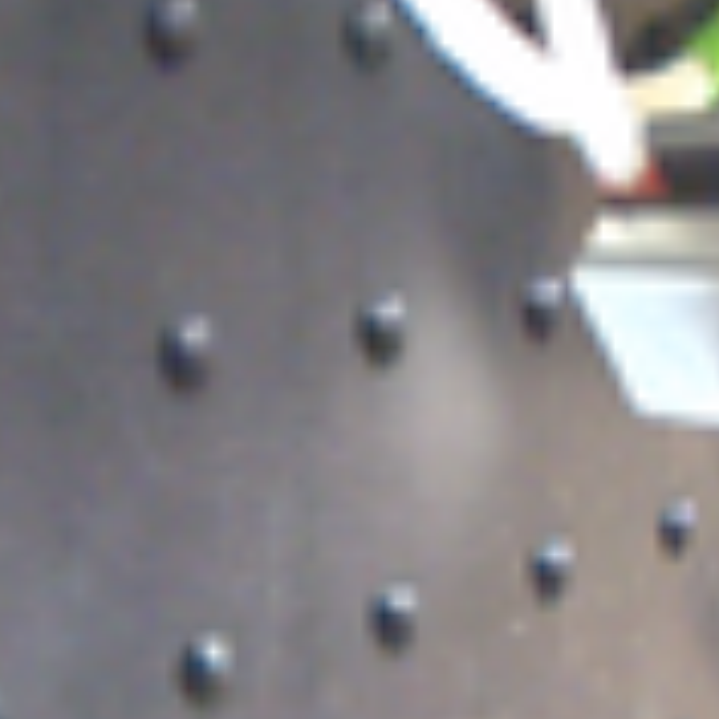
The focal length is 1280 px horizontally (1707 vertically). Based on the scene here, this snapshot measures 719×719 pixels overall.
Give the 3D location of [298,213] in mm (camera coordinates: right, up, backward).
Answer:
(-6, 12, -134)

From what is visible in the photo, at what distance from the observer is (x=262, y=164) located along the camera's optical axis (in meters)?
0.131

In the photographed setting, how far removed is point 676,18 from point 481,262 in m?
0.045

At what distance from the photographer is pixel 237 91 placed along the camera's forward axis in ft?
0.425

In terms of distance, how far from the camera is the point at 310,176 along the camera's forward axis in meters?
0.135

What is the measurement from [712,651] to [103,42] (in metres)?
0.109

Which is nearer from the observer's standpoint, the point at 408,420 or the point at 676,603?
the point at 408,420

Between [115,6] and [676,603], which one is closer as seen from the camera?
[115,6]

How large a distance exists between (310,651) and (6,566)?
35 mm

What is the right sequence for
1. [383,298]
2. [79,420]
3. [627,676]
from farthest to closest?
[627,676], [383,298], [79,420]

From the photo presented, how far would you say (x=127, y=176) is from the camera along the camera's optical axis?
0.401 ft

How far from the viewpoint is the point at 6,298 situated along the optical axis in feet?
0.377

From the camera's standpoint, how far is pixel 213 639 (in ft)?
0.423

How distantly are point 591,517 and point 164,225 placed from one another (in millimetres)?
66

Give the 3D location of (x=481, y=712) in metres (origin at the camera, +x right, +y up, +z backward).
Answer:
(0.015, -0.032, -0.151)

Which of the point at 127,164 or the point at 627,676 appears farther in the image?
the point at 627,676

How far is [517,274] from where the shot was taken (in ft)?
0.501

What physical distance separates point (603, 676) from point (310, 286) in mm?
59

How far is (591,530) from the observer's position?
161mm

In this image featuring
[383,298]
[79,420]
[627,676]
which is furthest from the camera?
[627,676]

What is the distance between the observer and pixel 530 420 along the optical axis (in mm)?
154

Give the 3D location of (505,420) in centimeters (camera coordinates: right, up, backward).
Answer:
(1.7, -0.5, -15.2)

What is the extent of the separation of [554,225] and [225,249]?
1.84 inches
